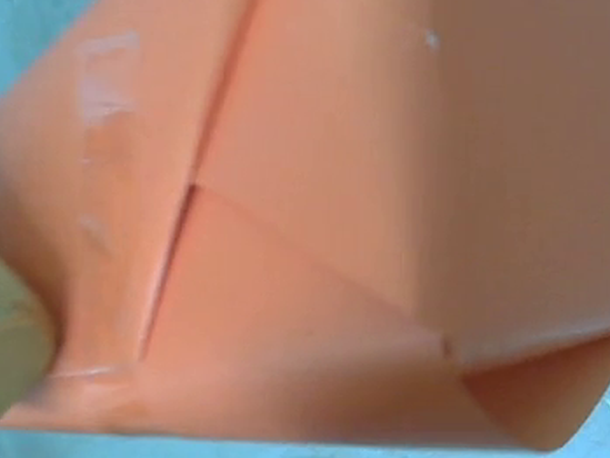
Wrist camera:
Need to know the nearer one: the surface at x=588, y=278 or the surface at x=0, y=376. Answer in a sentence.
=> I'd say the surface at x=588, y=278.
Need to know the nearer one: the surface at x=55, y=60 or the surface at x=423, y=416. Answer in a sentence.
=> I'd say the surface at x=423, y=416.
How far away does the surface at x=243, y=81 sit from the point where this was shot, in mm? Tell me briefly.
=> Somewhere near 82 millimeters.
